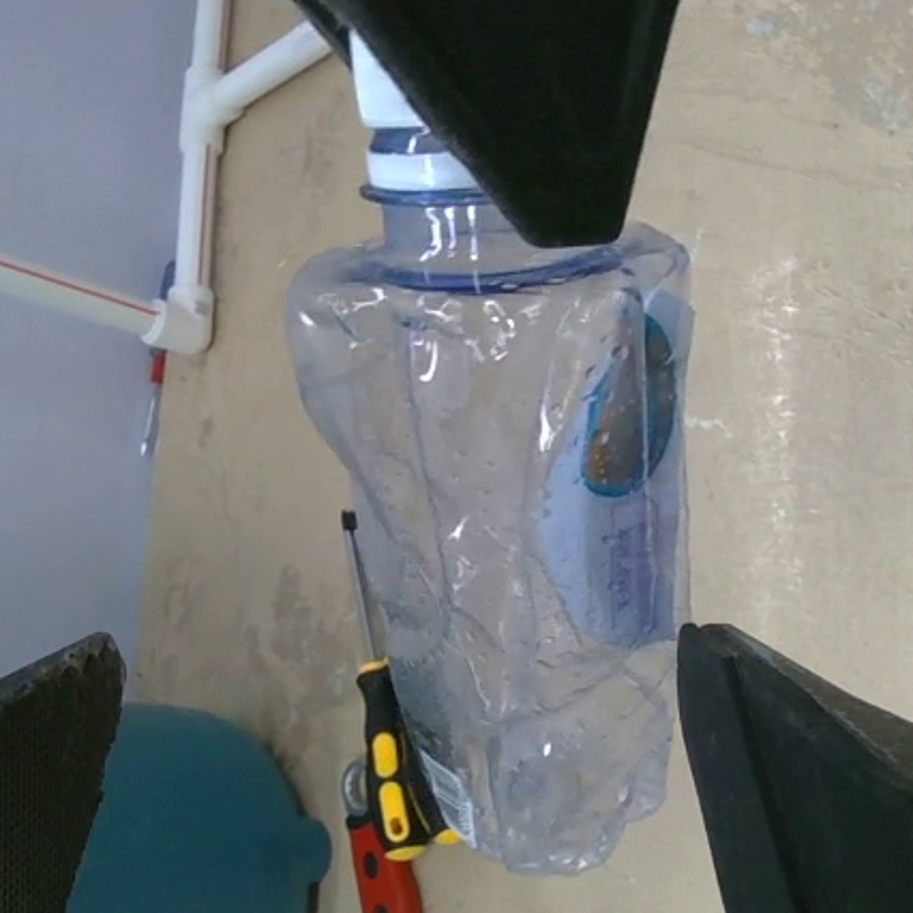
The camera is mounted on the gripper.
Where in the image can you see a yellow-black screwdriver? (393, 764)
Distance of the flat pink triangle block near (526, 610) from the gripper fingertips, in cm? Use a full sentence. I can't see the flat pink triangle block here.
